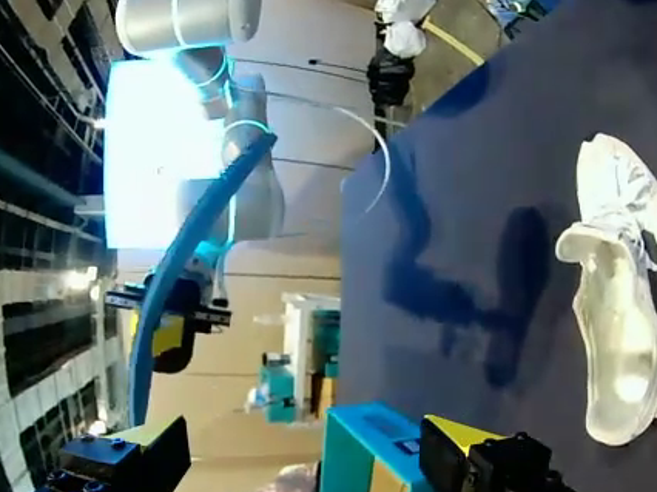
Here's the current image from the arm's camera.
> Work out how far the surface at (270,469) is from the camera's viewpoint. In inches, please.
approximately 91.9 in
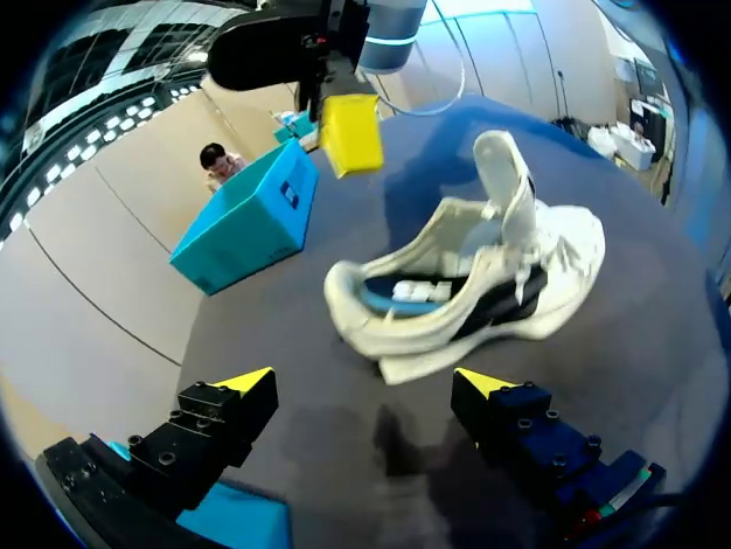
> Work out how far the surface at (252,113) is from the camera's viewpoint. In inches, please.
approximately 77.1 in
